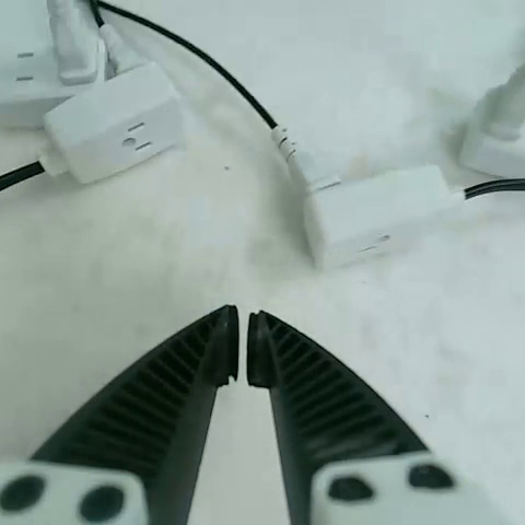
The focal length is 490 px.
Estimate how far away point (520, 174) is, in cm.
20.6
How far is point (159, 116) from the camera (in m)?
0.196
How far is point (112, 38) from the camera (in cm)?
21.7
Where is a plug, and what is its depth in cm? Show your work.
Pixel: (113, 126)
Edges: (57, 153), (177, 96)
Size in pixels = sqrt((177 - 57)**2 + (153 - 96)**2) = 133 px
Actual size ~ 5.1 cm
Depth = focal length * actual size / size in pixels = 490 * 5.1 / 133 = 18.8 cm
